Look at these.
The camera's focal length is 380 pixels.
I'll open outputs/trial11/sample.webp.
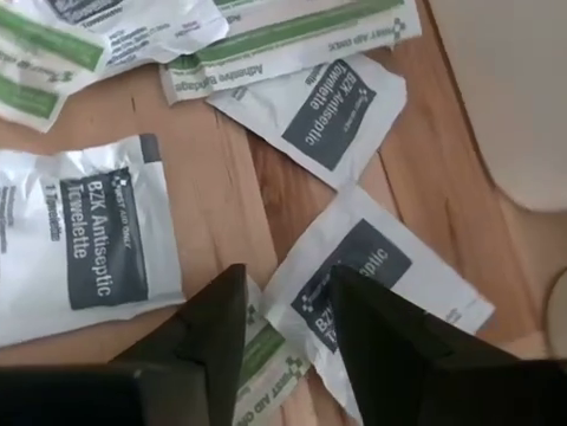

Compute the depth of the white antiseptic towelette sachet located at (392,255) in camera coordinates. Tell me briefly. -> I'd say 0.124 m.
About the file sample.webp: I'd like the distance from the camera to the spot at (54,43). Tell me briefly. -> Depth: 0.098 m.
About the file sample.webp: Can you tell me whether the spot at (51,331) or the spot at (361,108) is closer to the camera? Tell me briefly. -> It's the spot at (51,331).
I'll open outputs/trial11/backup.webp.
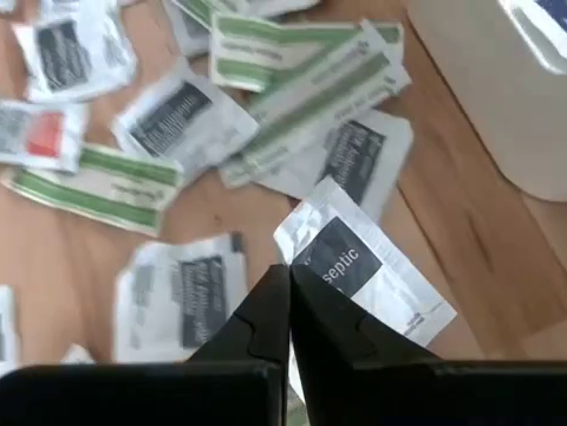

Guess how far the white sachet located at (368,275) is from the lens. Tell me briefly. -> Somewhere near 0.116 m.
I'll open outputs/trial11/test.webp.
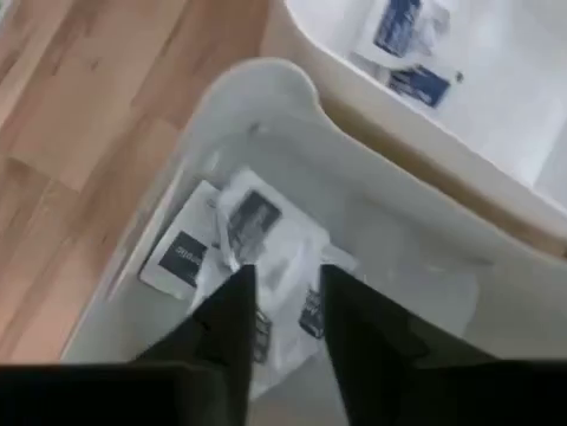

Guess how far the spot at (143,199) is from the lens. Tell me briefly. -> 0.182 m, roughly.
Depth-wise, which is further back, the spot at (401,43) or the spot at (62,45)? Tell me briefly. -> The more distant is the spot at (401,43).
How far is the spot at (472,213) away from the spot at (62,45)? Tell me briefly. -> Roughly 0.202 m.
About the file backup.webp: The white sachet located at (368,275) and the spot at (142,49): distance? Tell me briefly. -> That's roughly 0.150 m.
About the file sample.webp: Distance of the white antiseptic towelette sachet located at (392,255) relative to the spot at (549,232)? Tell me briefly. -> It comes to 0.071 m.
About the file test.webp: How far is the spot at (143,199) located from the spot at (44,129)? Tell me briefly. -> It's about 0.055 m.
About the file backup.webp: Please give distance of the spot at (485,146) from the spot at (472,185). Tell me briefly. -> 0.018 m
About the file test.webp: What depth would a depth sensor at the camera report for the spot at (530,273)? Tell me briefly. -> Looks like 0.198 m.
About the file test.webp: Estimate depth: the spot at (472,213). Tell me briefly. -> I'd estimate 0.177 m.
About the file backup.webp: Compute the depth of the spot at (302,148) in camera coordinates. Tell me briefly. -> Looks like 0.164 m.
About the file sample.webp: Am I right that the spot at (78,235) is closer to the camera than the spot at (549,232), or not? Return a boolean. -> true
